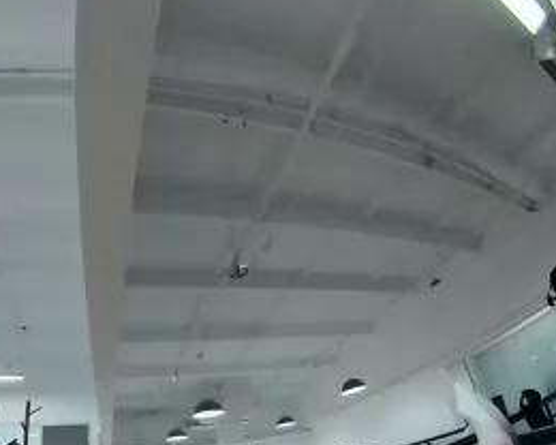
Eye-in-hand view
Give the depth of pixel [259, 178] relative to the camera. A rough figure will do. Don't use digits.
three hundred sixty centimetres
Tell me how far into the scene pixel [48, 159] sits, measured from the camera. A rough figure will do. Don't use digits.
two hundred fifty-five centimetres
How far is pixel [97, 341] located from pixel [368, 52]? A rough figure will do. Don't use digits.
three hundred six centimetres
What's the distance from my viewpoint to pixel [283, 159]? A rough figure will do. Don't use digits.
three hundred forty-nine centimetres
